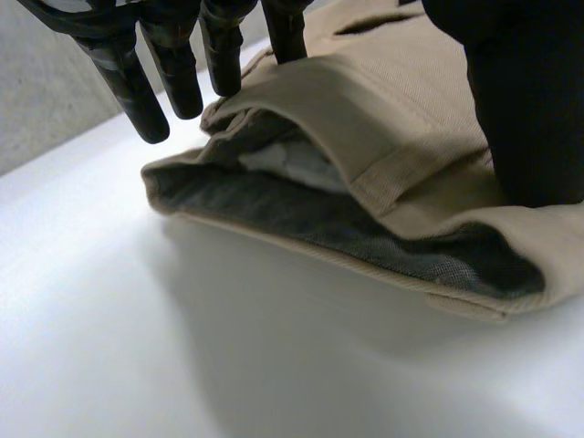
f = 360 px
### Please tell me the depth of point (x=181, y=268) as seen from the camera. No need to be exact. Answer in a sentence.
The camera is 29 centimeters from point (x=181, y=268).

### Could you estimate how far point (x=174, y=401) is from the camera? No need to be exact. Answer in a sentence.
I'd say 22 centimeters.

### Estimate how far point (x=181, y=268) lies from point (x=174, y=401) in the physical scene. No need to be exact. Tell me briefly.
About 10 centimeters apart.

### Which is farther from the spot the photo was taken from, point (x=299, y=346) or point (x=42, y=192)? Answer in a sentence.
I'd go with point (x=42, y=192).

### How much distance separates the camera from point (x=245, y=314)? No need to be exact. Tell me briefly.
Close to 25 centimeters.

